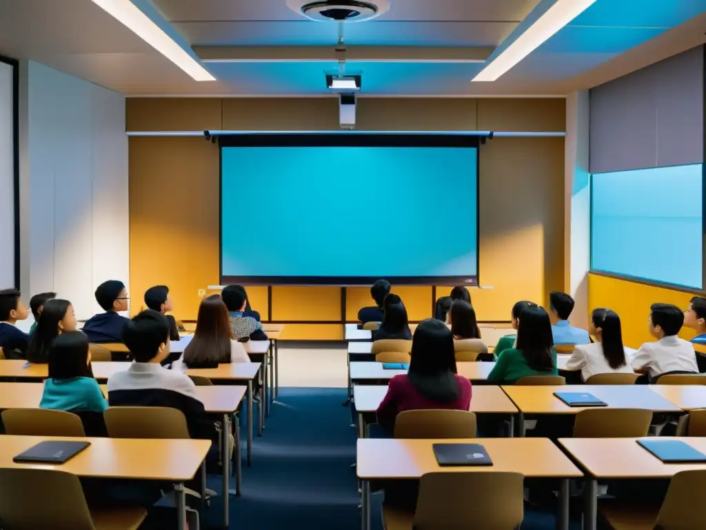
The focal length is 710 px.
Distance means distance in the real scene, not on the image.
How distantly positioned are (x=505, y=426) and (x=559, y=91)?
241 inches

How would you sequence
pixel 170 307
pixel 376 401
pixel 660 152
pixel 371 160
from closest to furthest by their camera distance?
pixel 376 401
pixel 170 307
pixel 660 152
pixel 371 160

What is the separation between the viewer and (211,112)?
369 inches

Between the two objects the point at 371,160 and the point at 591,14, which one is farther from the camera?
the point at 371,160

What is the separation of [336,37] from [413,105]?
3031mm

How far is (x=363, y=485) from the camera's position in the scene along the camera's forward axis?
2.76 m

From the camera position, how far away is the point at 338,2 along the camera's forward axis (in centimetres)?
502

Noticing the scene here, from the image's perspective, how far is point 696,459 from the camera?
8.97ft

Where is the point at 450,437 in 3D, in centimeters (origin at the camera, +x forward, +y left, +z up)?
(315, -43, -76)

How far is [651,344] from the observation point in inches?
184

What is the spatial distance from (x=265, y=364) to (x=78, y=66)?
3916 millimetres

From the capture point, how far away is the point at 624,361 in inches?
177

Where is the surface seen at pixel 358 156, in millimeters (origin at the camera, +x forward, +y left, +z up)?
(9250, -76, 1402)

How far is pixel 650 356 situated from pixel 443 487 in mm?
2678

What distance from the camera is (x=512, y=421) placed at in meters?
3.69

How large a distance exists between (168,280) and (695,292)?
21.0ft

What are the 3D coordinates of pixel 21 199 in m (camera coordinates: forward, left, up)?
(7.15, 3.33, 0.66)

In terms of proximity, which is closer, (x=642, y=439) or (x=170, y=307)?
(x=642, y=439)

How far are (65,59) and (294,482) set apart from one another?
495cm

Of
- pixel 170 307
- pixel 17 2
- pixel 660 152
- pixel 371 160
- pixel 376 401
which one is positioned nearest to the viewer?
pixel 376 401

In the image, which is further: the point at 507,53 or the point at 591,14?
the point at 507,53

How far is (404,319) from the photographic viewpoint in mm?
5719

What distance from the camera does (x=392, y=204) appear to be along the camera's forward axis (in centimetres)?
923
